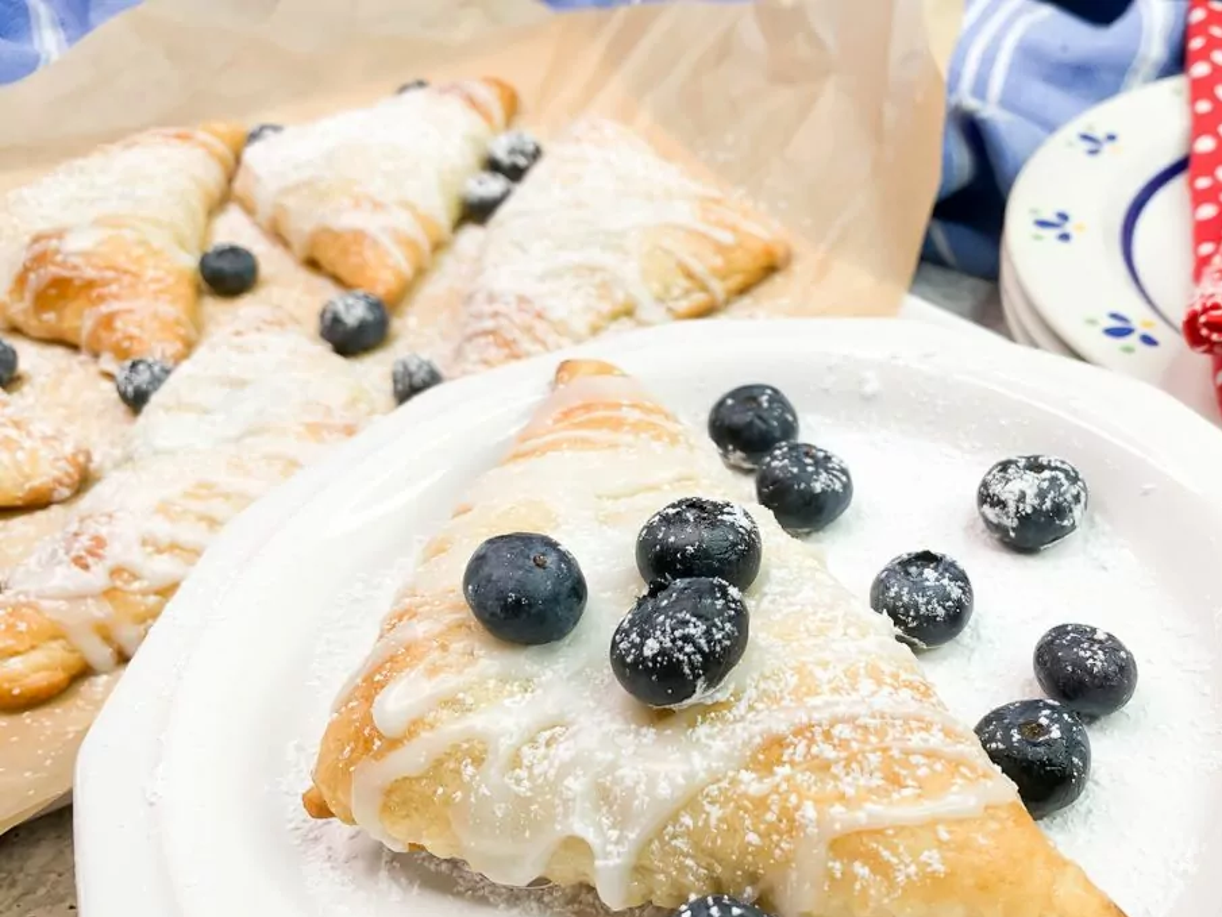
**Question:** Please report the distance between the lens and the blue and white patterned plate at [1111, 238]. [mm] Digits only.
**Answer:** 478

